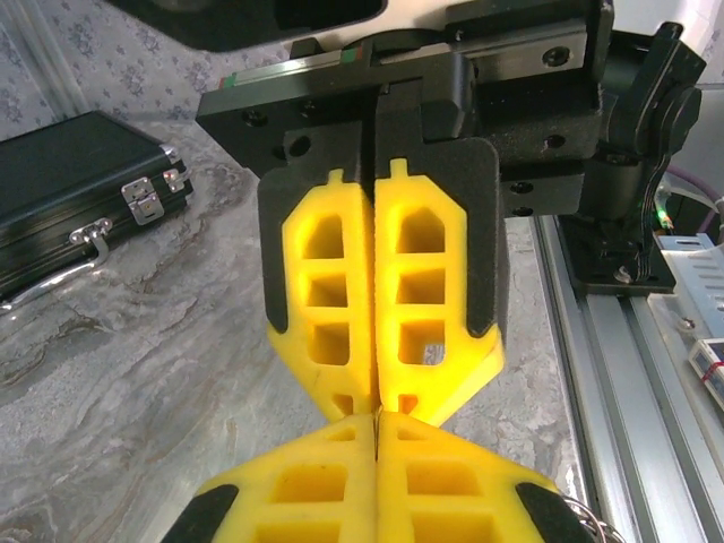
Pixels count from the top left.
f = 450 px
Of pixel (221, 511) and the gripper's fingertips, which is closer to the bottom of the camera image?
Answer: pixel (221, 511)
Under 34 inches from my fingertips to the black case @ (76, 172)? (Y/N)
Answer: Y
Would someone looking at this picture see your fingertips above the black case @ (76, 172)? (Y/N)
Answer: N
